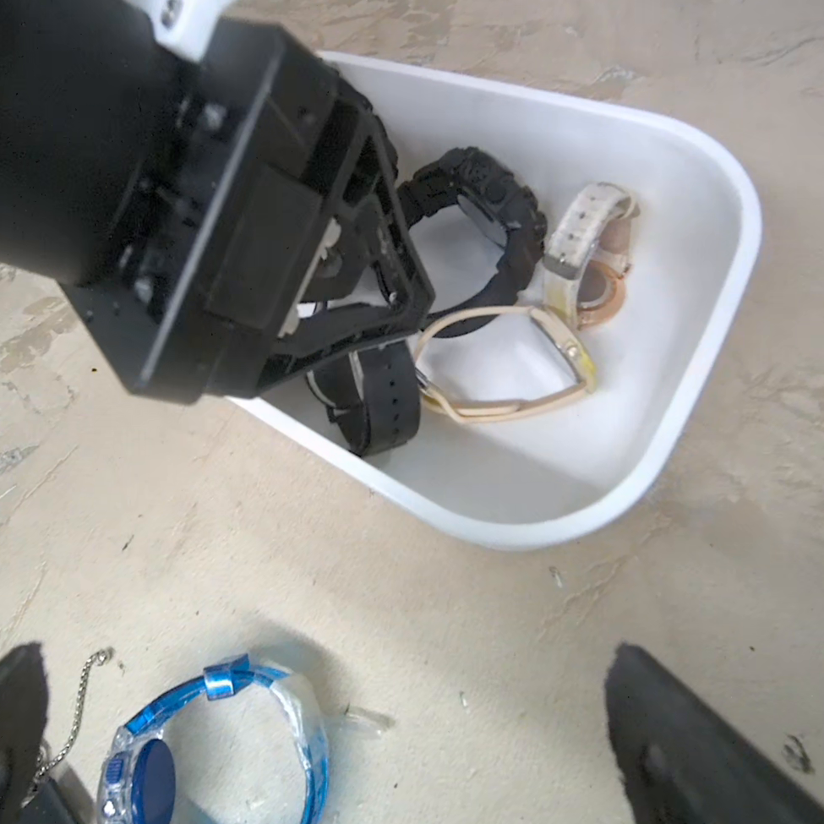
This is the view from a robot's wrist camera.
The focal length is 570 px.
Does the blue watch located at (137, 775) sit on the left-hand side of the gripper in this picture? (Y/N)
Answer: Y
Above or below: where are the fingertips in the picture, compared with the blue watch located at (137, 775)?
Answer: above
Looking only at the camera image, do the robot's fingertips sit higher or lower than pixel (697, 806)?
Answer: higher
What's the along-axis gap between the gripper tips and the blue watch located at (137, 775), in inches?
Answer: 2.1 in
